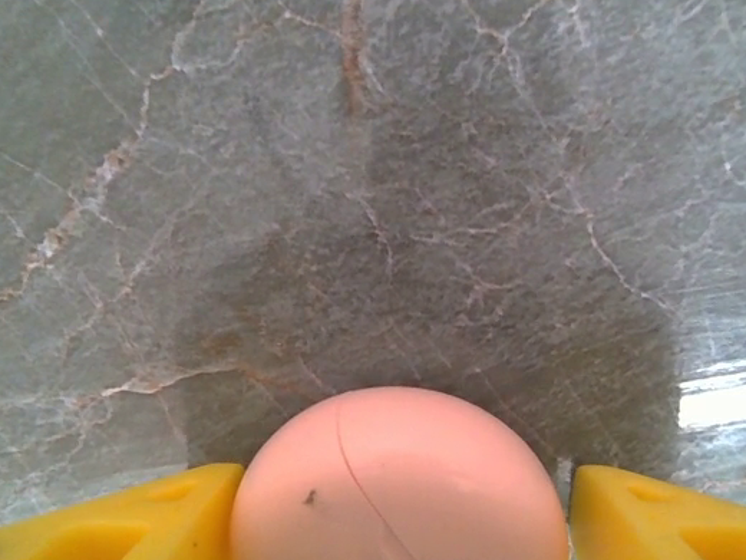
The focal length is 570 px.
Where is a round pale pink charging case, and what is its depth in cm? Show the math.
Pixel: (393, 509)
Opposite edges: (234, 506), (560, 506)
Size in pixels = 560 - 234 = 326 px
Actual size: about 4.7 cm
Distance from the camera = focal length * actual size / size in pixels = 570 * 4.7 / 326 = 8.2 cm
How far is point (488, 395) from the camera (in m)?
0.089
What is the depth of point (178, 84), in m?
0.077
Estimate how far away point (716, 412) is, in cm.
8.7
